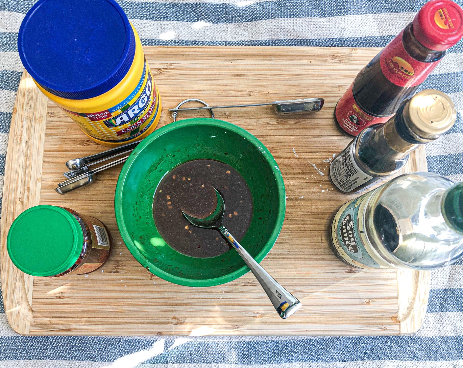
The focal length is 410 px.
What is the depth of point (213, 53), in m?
0.448
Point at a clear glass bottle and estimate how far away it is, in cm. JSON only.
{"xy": [392, 141], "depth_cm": 33.2}
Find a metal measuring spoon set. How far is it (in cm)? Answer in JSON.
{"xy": [121, 152], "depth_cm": 41.5}
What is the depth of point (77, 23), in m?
0.322
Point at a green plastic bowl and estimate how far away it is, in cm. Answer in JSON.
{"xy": [177, 154], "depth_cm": 41.5}
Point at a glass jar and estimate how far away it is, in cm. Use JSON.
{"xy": [57, 242], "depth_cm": 34.5}
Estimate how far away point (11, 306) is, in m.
0.404
